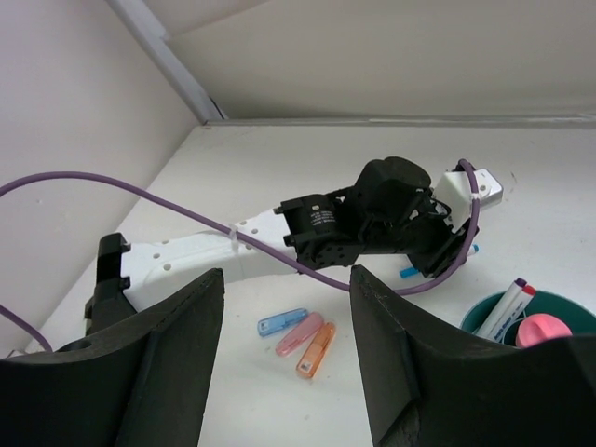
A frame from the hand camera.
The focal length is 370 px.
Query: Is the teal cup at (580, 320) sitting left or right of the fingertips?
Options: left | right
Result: right
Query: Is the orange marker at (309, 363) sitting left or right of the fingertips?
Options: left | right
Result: right
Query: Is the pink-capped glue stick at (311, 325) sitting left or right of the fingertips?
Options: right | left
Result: right
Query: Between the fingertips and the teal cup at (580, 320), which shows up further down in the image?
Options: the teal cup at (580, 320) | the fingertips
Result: the teal cup at (580, 320)
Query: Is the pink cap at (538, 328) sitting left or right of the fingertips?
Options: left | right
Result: right
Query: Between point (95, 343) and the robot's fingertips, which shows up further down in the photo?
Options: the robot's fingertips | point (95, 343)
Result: point (95, 343)
